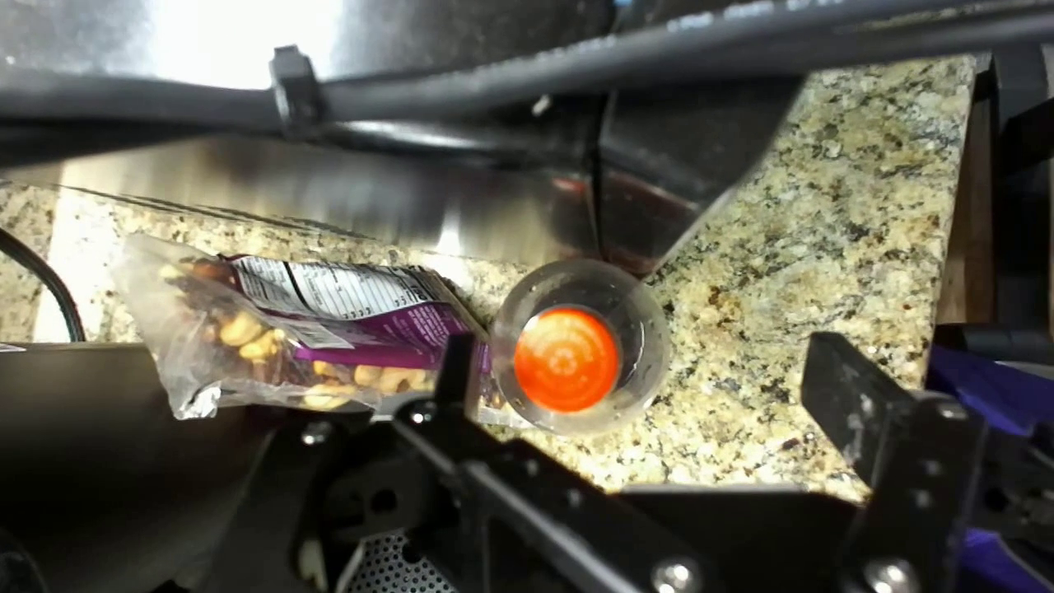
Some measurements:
Operator: Bucketing x into two bins where bin 0 is the left half, which does the crinkled purple-printed packet at 316,336 fall in, column 1 or column 0?
Robot: column 0
Operator: Is the x-value of the round red plastic cap at 565,357 larger than that of the crinkled purple-printed packet at 316,336 in the image?
Robot: yes
Operator: If a function returns true when its first argument is farther from the camera, does `check(the round red plastic cap at 565,357, the crinkled purple-printed packet at 316,336)` return true?
Robot: no
